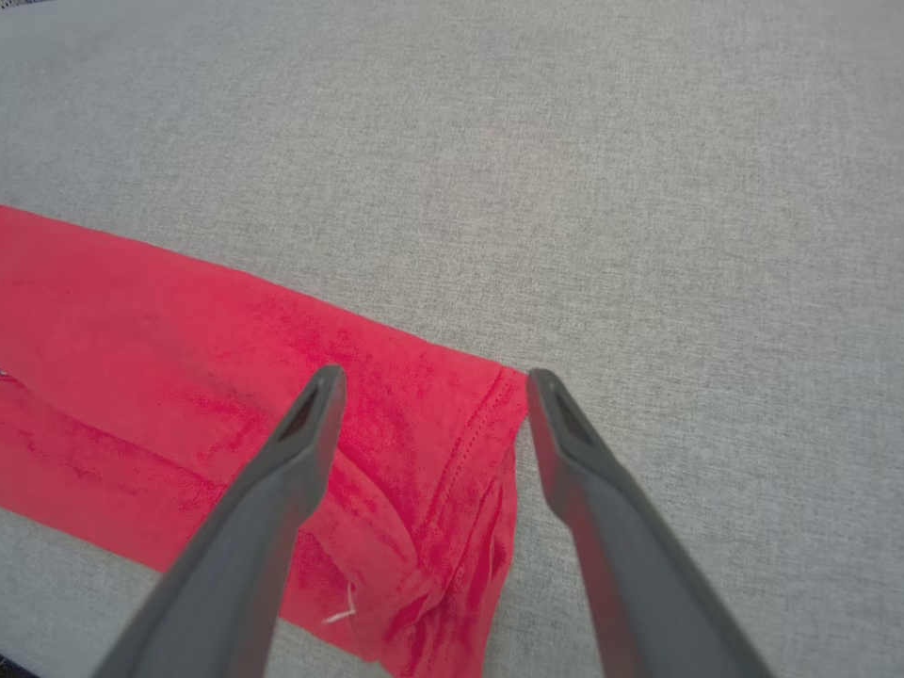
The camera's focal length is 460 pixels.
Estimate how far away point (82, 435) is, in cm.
22.4
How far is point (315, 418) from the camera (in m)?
0.09
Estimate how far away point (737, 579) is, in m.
0.16
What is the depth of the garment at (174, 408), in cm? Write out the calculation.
Real size ≈ 14.1 cm
Edge pixels: (122, 556), (225, 268)
Apparent size = √((225 - 122)² + (556 - 268)²) = 306 px
Depth = focal length × real size / apparent size = 460 × 14.1 / 306 = 21.2 cm
